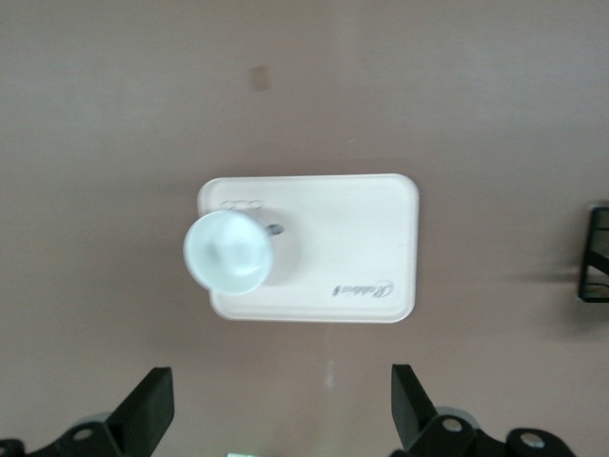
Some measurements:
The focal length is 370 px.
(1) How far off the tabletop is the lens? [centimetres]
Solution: about 50.9 centimeters
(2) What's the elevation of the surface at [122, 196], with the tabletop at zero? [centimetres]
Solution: about 0.0 centimeters
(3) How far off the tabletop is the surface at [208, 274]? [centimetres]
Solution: about 4.5 centimeters
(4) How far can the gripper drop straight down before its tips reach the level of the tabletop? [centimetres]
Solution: about 37.0 centimeters
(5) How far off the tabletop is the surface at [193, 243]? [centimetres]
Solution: about 4.7 centimeters
